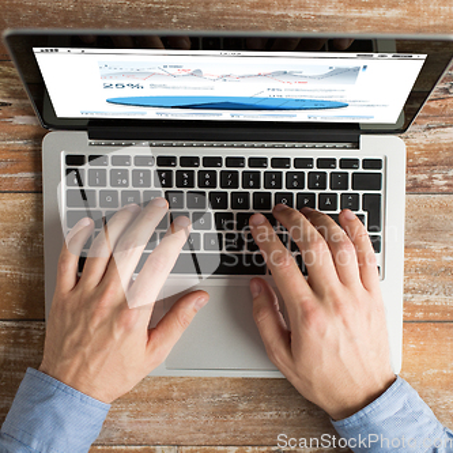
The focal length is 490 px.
Measured side to side, is the laptop at <229, 153> larger than 16 inches? True or false?
Answer:
false
Estimate depth: the laptop hinge at <219, 135>.
Answer:
16.8 inches
How far from the camera would you say the laptop keyboard at <223, 199> is?
Answer:
16.9 inches
Longest visible extent of the laptop screen at <229, 79>?
Answer:
12.3 inches
